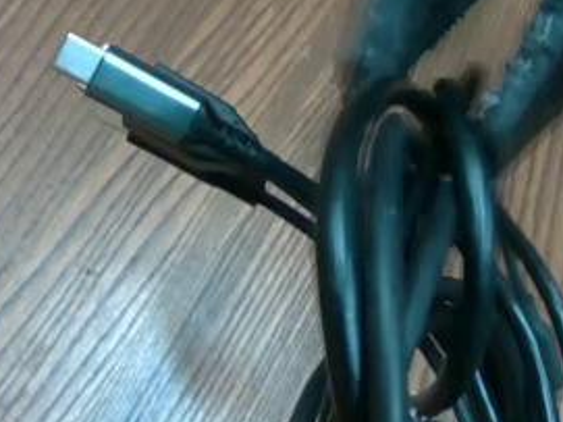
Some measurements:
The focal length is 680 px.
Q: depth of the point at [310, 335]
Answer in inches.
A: 11.5 in
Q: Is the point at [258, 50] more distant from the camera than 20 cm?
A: Yes
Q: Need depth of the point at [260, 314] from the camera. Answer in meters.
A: 0.295 m
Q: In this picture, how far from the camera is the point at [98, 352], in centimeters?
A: 28.5 cm
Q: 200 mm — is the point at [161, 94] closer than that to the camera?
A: Yes
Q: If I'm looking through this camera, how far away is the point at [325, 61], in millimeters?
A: 358 mm
